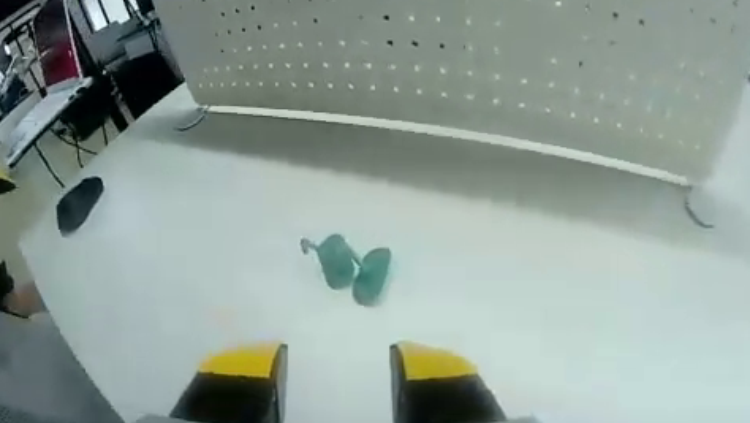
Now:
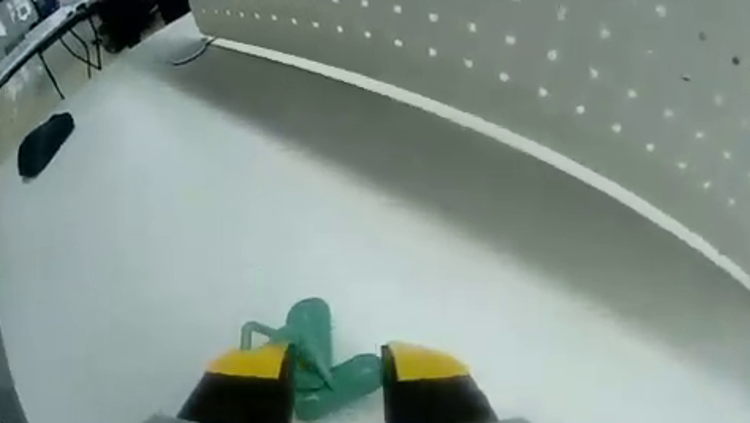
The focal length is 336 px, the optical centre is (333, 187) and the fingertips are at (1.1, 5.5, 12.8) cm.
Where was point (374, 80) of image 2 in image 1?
[357, 116]
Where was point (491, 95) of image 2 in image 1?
[455, 106]
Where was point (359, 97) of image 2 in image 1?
[349, 130]
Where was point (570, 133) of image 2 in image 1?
[520, 120]
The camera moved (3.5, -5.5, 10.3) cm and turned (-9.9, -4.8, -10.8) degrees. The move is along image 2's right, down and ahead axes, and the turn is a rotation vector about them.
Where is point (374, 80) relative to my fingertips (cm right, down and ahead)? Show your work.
Match in image 1: (357, 116)
Lens distortion: too large to triangulate
Estimated depth ≈ 26.9 cm
Right of the camera ≈ 3.4 cm
Down from the camera ≈ -9.0 cm
Offset = (right, down, depth) − fingertips = (3.4, -9.0, 26.9) − (1.1, 5.5, 12.8) = (2.3, -14.5, 14.1) cm
Between the fingers? no
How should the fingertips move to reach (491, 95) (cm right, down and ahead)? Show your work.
Match in image 1: (455, 106)
Lens distortion: too large to triangulate
Estimated depth ≈ 19.3 cm
Right of the camera ≈ 10.1 cm
Down from the camera ≈ -5.9 cm
Offset = (right, down, depth) − fingertips = (10.1, -5.9, 19.3) − (1.1, 5.5, 12.8) = (9.0, -11.4, 6.5) cm
Between the fingers? no
